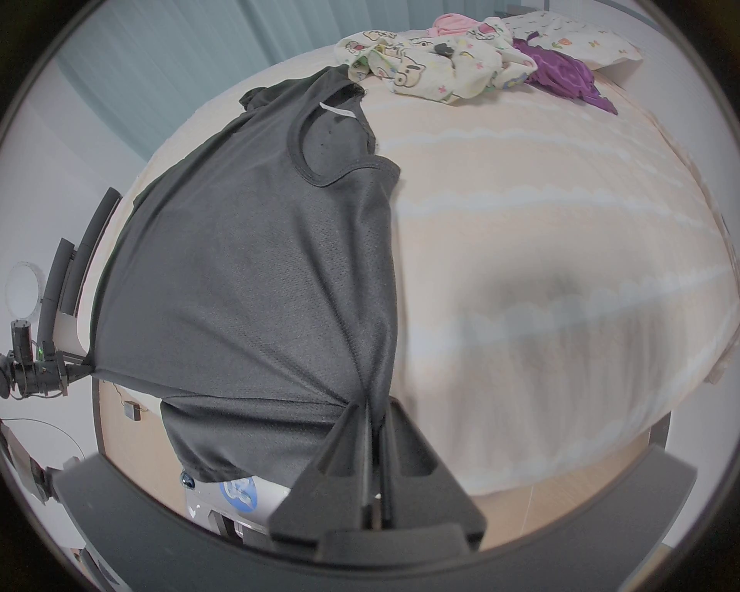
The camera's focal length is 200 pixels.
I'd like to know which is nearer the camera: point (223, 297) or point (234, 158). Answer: point (223, 297)
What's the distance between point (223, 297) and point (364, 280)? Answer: 0.094 m
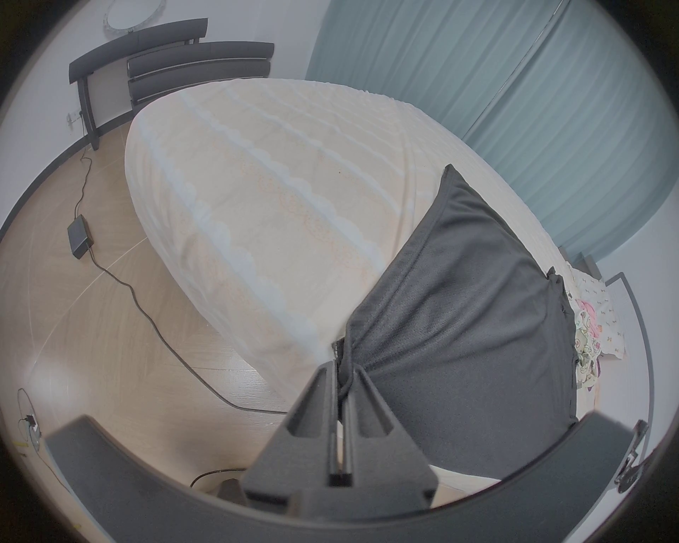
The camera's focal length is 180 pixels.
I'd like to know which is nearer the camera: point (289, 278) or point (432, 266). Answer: point (289, 278)
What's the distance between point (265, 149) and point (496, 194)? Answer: 0.648 m
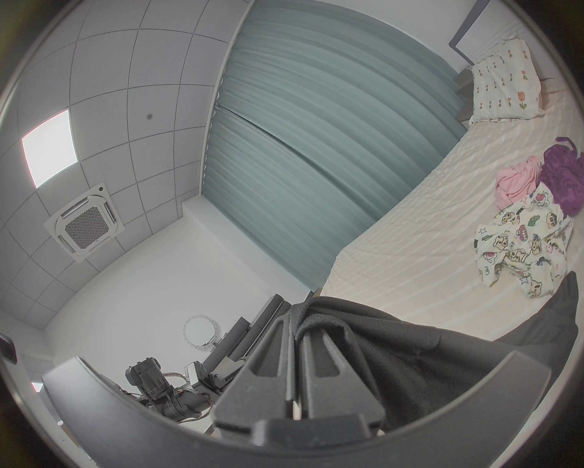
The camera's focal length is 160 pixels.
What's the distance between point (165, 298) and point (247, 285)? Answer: 1.371 m
